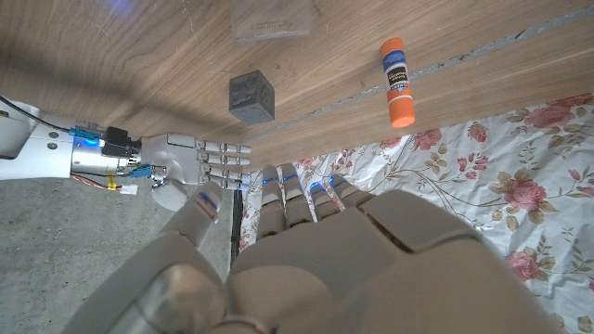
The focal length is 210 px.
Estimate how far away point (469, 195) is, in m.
0.461
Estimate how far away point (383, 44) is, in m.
0.277
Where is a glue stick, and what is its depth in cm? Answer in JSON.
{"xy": [396, 69], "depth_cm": 25.9}
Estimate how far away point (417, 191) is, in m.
0.530
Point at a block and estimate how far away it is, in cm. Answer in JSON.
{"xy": [251, 96], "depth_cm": 31.5}
